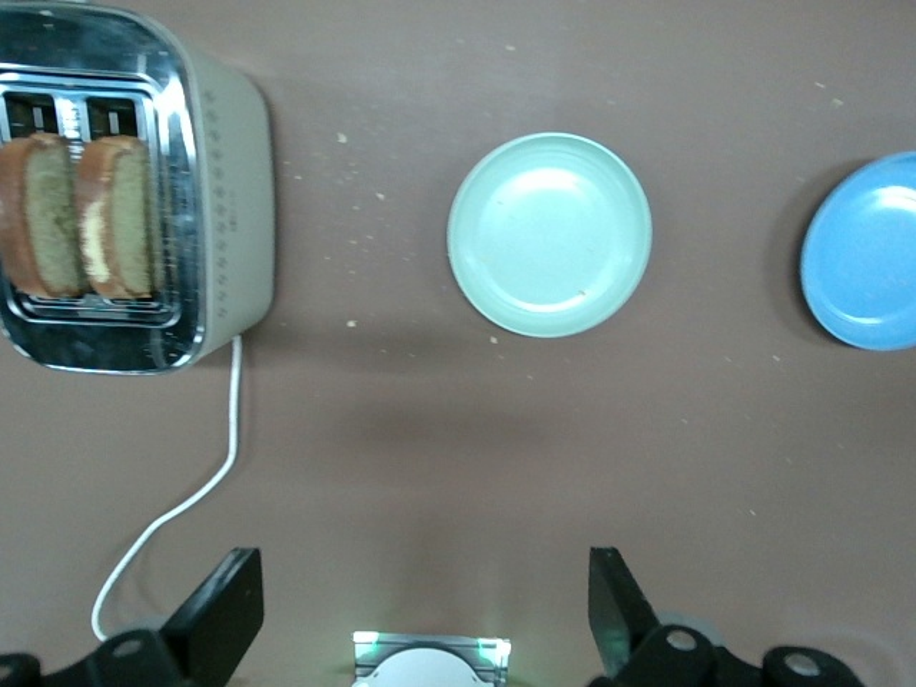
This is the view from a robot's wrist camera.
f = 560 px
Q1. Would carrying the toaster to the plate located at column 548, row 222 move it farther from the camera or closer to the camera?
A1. farther

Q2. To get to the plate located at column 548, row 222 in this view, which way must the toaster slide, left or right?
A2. right

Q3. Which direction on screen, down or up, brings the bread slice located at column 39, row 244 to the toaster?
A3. up

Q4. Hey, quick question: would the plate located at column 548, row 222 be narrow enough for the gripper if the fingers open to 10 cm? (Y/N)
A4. N

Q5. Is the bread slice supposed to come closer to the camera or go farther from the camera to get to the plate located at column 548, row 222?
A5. farther

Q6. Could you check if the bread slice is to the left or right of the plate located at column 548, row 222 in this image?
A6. left

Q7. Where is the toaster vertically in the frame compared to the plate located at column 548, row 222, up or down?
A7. up

